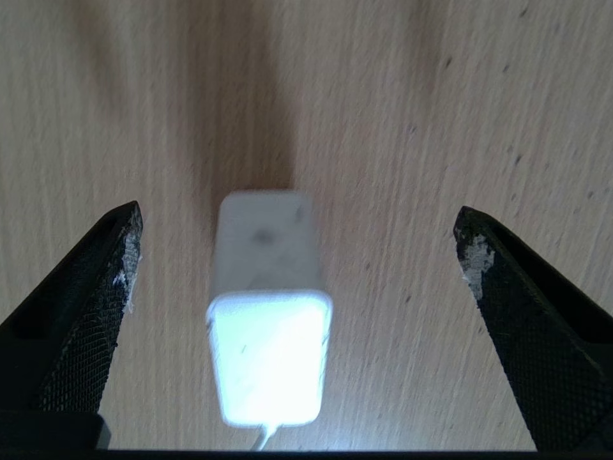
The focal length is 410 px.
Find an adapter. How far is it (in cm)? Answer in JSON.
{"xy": [269, 319], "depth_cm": 10.4}
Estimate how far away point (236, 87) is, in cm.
15.3
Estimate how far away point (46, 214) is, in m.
0.172
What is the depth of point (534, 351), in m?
0.080
